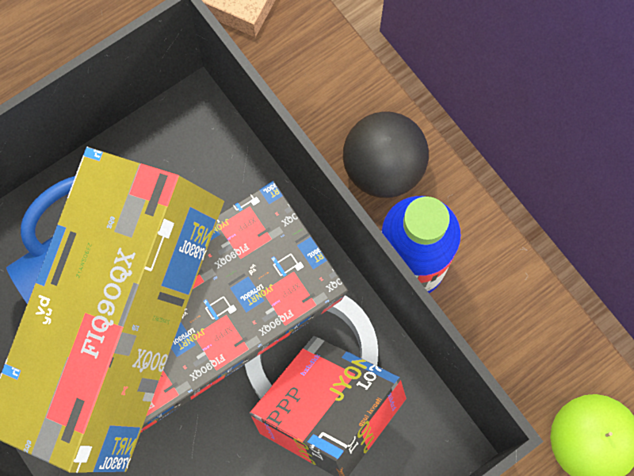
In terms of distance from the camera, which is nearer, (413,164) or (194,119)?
(413,164)

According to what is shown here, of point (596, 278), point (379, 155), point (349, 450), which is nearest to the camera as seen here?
point (349, 450)

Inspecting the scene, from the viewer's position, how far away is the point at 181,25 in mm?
785

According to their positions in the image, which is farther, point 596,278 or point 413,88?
point 413,88

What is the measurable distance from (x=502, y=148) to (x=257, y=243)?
3.525 feet

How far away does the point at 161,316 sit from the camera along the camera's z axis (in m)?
0.665

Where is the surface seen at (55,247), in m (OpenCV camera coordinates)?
(-0.163, 0.006, 0.653)

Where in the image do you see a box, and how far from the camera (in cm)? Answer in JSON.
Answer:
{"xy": [329, 406], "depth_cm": 72.2}

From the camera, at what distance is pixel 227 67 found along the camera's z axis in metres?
0.786

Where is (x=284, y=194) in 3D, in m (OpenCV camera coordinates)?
(-0.026, -0.034, 0.836)

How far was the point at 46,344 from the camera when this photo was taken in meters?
0.641

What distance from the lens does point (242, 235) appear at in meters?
0.725

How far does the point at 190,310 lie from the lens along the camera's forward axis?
0.708 meters

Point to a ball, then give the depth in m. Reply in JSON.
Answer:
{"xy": [385, 155], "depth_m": 0.780}

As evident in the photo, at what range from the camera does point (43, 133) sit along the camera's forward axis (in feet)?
2.588

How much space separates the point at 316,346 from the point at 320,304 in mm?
52

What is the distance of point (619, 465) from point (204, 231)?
330mm

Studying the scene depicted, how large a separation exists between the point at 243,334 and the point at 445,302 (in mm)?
185

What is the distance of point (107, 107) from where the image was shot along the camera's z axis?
0.819 m
